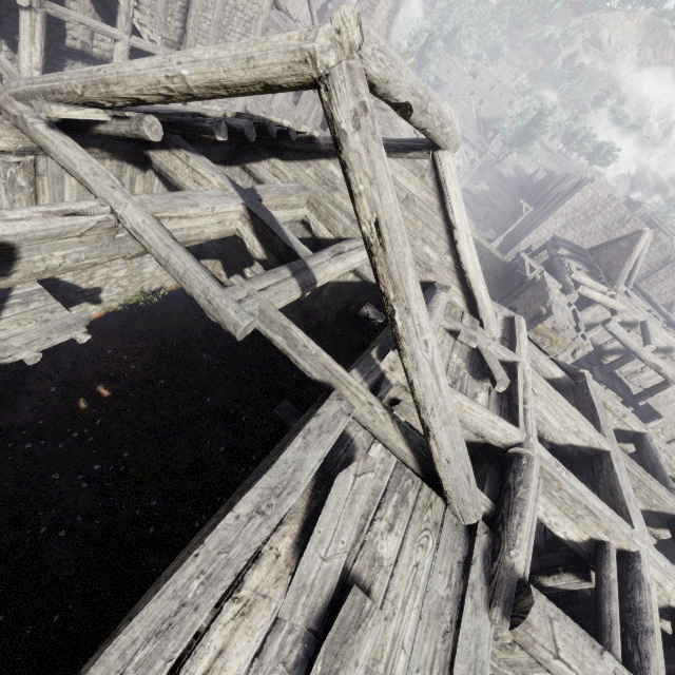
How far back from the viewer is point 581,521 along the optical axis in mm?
5148

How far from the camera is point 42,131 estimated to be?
4.73m

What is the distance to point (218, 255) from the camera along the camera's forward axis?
1102cm

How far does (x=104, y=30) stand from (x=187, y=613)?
1507 centimetres

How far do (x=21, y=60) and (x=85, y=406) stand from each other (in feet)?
33.2

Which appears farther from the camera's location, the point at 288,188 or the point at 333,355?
the point at 333,355

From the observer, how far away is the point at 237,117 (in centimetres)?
570

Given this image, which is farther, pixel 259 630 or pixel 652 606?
pixel 652 606

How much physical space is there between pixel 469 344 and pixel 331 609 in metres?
5.15

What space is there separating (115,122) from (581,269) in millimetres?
24305

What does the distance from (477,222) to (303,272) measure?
37802 mm

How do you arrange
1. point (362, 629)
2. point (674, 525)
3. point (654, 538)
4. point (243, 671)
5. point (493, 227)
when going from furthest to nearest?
point (493, 227) → point (654, 538) → point (674, 525) → point (362, 629) → point (243, 671)

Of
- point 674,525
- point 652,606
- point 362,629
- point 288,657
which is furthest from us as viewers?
point 674,525

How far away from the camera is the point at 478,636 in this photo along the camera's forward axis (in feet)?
11.2

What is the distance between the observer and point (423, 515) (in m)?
4.07

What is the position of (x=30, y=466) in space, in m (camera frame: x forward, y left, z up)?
(6.64, 6.05, -2.54)

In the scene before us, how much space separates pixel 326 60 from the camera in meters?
2.98

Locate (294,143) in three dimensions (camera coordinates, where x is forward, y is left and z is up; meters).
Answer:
(7.95, 1.01, 4.56)

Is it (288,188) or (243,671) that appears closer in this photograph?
(243,671)

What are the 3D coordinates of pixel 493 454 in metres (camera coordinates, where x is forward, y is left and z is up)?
(5.32, -2.45, -1.84)

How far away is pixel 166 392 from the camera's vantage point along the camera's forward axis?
9039 mm

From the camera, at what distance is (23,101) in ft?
15.5

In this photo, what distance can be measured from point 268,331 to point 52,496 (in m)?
5.94
